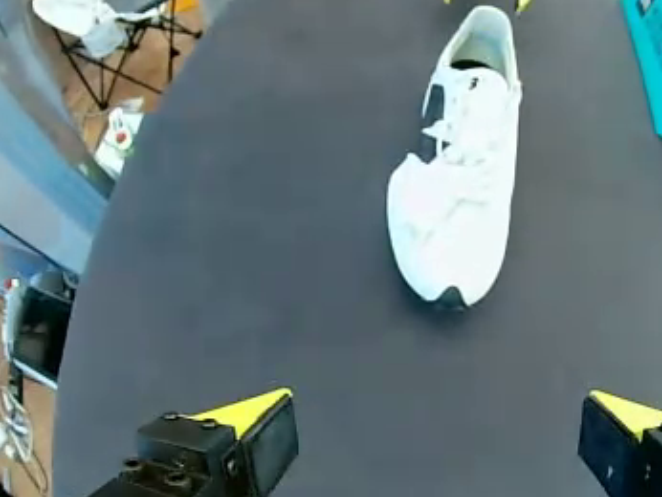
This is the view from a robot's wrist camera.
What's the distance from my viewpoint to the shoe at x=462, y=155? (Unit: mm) That's 314 millimeters.
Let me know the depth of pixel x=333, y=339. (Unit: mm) About 342 millimeters.
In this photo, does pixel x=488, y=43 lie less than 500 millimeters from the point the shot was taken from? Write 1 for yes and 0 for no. 1
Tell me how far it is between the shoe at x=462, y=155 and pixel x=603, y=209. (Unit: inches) 7.5 inches or so.
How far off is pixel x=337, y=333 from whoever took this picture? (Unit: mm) Pixel x=337, y=333 sits about 343 millimeters away.
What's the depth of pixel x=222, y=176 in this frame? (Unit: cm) Pixel x=222, y=176 sits about 41.2 centimeters away.
